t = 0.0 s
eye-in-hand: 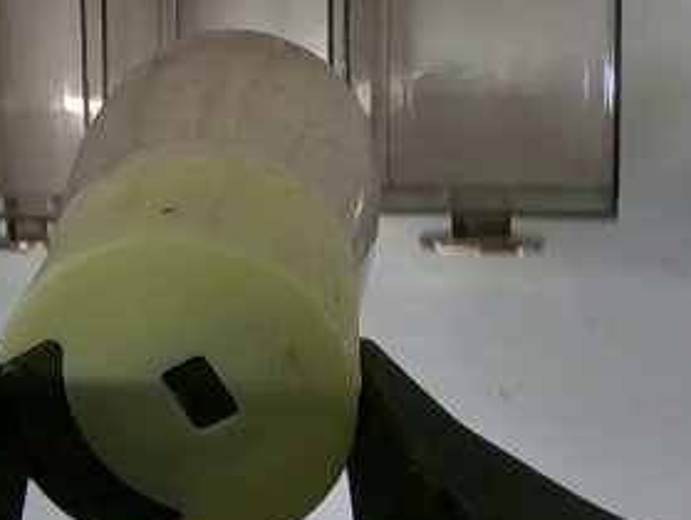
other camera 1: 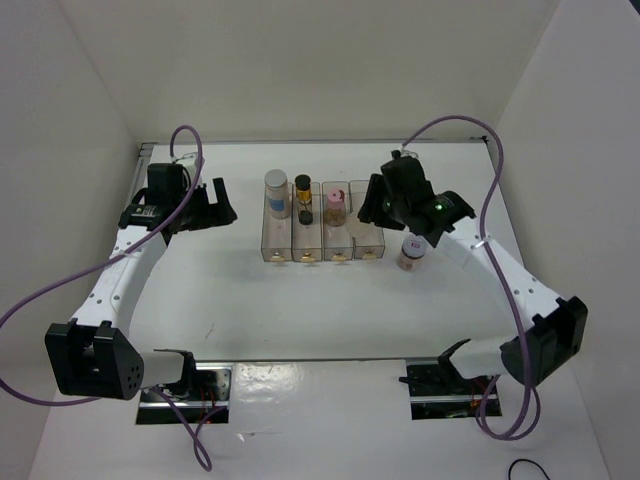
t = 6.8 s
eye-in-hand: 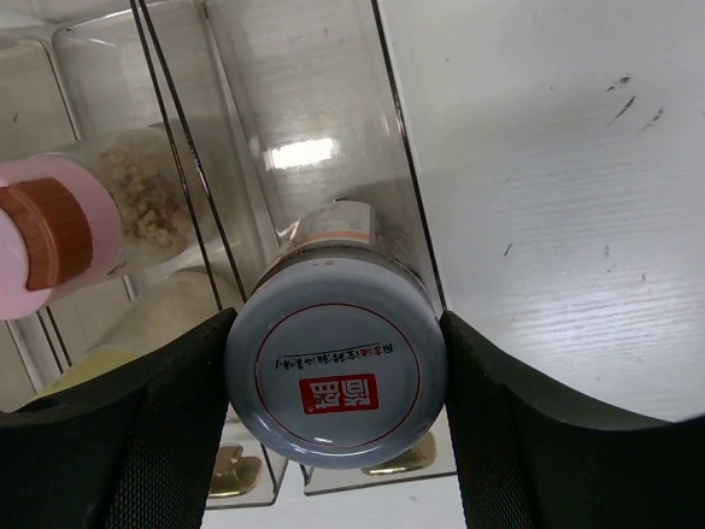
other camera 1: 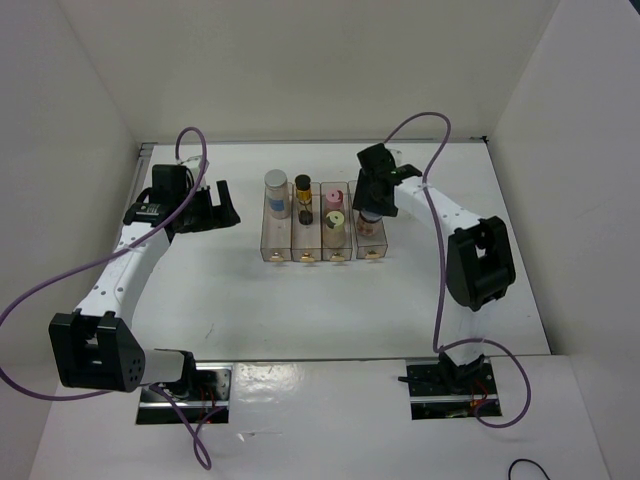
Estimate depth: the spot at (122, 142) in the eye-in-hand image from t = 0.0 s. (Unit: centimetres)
15.4 centimeters.
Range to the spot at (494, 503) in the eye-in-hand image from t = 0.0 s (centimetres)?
8.6 centimeters.
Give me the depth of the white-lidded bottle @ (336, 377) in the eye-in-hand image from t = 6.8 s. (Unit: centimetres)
12.5 centimeters.
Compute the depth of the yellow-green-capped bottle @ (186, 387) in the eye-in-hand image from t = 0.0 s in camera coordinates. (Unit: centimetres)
12.0 centimeters.
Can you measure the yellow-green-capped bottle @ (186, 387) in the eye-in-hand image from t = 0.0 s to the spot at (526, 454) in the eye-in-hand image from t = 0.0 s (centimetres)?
25.9 centimeters.
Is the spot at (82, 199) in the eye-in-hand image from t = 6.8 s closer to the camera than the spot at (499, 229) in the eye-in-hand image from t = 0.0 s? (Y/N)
Y.
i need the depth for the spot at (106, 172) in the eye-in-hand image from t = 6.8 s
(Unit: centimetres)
16.4 centimeters.
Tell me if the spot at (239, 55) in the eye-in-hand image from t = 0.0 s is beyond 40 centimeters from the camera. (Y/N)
N.
